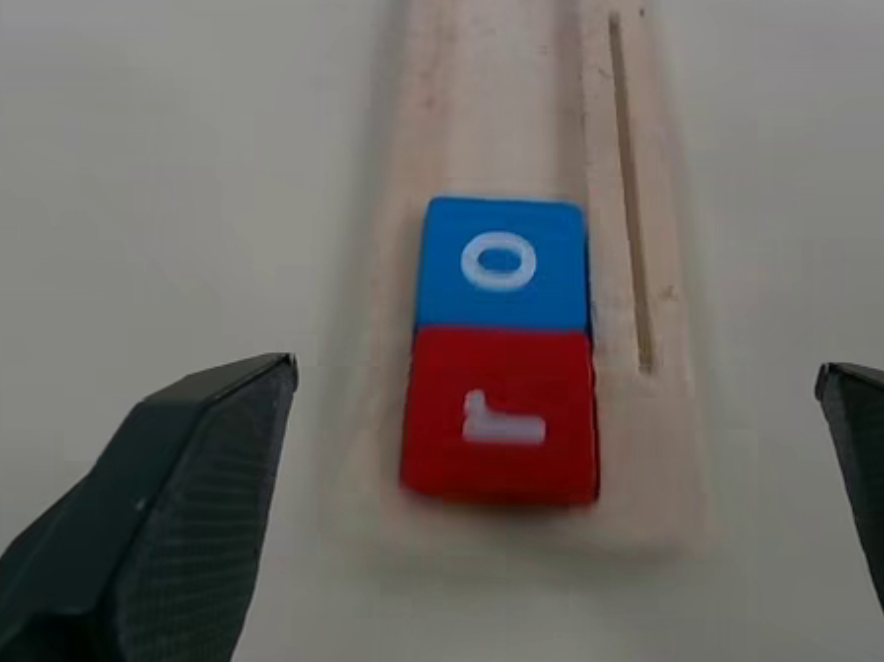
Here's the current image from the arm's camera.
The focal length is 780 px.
Is a small cleared corner of the counter enough for the wooden tray at (530, 99) if it's enough for the lowest red block at (499, 402)?
no
If a short strip of tape had to go all the way around its width, which is it less likely to reach around, the lowest red block at (499, 402) or the wooden tray at (530, 99)?
the wooden tray
